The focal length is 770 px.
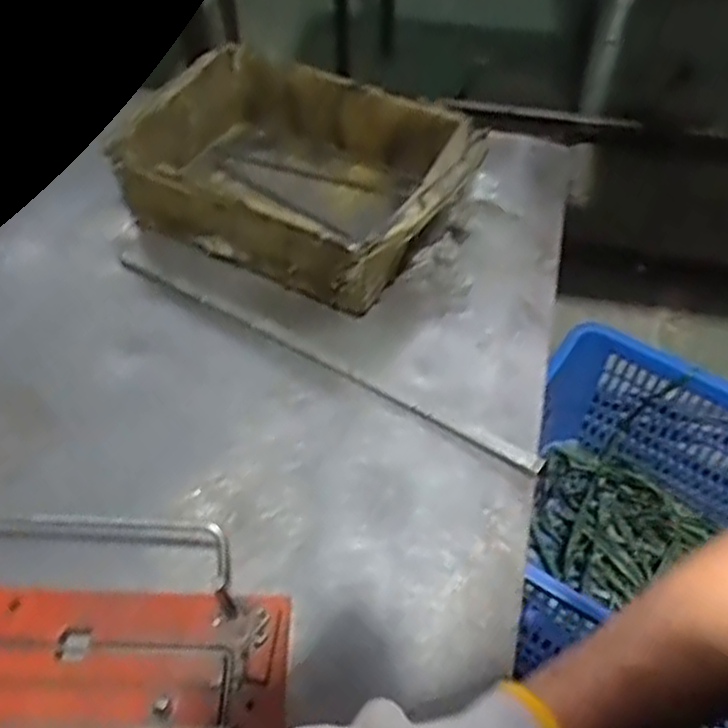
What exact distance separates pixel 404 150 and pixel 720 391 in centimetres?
61.9

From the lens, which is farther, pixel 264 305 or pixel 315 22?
pixel 315 22

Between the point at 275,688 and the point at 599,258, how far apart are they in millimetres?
1354

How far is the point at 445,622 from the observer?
0.447 meters

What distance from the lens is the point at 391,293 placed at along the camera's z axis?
593mm

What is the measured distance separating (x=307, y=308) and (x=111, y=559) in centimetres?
22.5

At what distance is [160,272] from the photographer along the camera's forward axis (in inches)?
23.42

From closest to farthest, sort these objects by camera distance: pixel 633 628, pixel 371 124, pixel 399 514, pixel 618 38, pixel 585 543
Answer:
pixel 633 628, pixel 399 514, pixel 371 124, pixel 585 543, pixel 618 38

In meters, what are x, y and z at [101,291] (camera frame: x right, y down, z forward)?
(-0.200, -0.055, 0.588)

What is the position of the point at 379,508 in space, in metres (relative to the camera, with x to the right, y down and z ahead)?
(0.010, 0.091, 0.486)

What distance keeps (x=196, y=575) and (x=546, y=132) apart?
1.426 meters

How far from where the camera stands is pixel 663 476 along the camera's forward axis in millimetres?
1224

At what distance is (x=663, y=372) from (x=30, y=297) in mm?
824

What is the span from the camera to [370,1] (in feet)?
6.002

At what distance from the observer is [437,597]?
45.7 cm

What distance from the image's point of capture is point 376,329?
1.879ft

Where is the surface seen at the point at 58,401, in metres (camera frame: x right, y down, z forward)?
(-0.208, 0.026, 0.526)

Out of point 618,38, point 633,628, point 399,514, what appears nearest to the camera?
point 633,628

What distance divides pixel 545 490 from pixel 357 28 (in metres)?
1.271

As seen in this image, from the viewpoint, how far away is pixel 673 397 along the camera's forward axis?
112.5 cm

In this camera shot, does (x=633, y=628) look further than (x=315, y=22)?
No

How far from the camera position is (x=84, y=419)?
1.710ft

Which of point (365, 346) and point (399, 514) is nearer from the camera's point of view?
point (399, 514)
